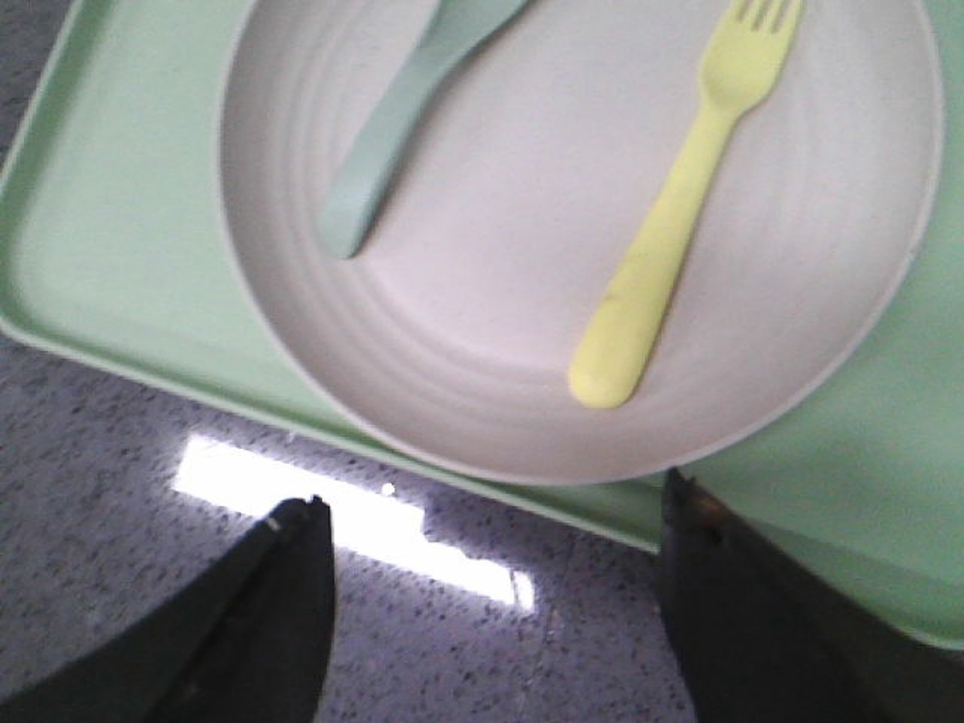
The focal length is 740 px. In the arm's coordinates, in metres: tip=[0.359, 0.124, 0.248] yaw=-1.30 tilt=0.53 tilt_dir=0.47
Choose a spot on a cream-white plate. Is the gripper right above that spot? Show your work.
Cream-white plate: pixel (440, 338)
Going straight down, the gripper lands at: (541, 501)
Offset right in the image ≈ -0.033 m
Offset up in the image ≈ 0.057 m
Image right, in the arm's axes = (cos(yaw), sin(yaw)) = (cos(-1.30), sin(-1.30)) = (0.267, -0.964)
Image up, in the arm's axes = (-sin(yaw), cos(yaw)) = (0.964, 0.267)
Move = offset right × image right + offset up × image up = -0.033 × (0.267, -0.964) + 0.057 × (0.964, 0.267) = (0.046, 0.047) m
Goal = tip + move = (0.359, 0.124) + (0.046, 0.047) = (0.405, 0.171) m
Distance to move = √(0.046² + 0.047²) = 0.066 m
Lined up (within 0.02 m)? 0.066 ≥ 0.02, so no
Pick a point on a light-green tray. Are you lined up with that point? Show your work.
Light-green tray: pixel (118, 282)
Going straight down, the gripper lands at: (541, 501)
Offset right in the image ≈ -0.152 m
Offset up in the image ≈ 0.082 m
Image right, in the arm's axes = (cos(yaw), sin(yaw)) = (cos(-1.30), sin(-1.30)) = (0.267, -0.964)
Image up, in the arm's axes = (-sin(yaw), cos(yaw)) = (0.964, 0.267)
Move = offset right × image right + offset up × image up = -0.152 × (0.267, -0.964) + 0.082 × (0.964, 0.267) = (0.038, 0.168) m
Goal = tip + move = (0.359, 0.124) + (0.038, 0.168) = (0.397, 0.292) m
Distance to move = √(0.038² + 0.168²) = 0.172 m
Lined up (within 0.02 m)? 0.172 ≥ 0.02, so no
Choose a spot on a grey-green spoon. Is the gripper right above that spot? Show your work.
Grey-green spoon: pixel (446, 51)
Going straight down, the gripper lands at: (541, 501)
Offset right in the image ≈ -0.028 m
Offset up in the image ≈ 0.157 m
Image right, in the arm's axes = (cos(yaw), sin(yaw)) = (cos(-1.30), sin(-1.30)) = (0.267, -0.964)
Image up, in the arm's axes = (-sin(yaw), cos(yaw)) = (0.964, 0.267)
Move = offset right × image right + offset up × image up = -0.028 × (0.267, -0.964) + 0.157 × (0.964, 0.267) = (0.144, 0.069) m
Goal = tip + move = (0.359, 0.124) + (0.144, 0.069) = (0.503, 0.193) m
Distance to move = √(0.144² + 0.069²) = 0.160 m
Lined up (within 0.02 m)? 0.160 ≥ 0.02, so no
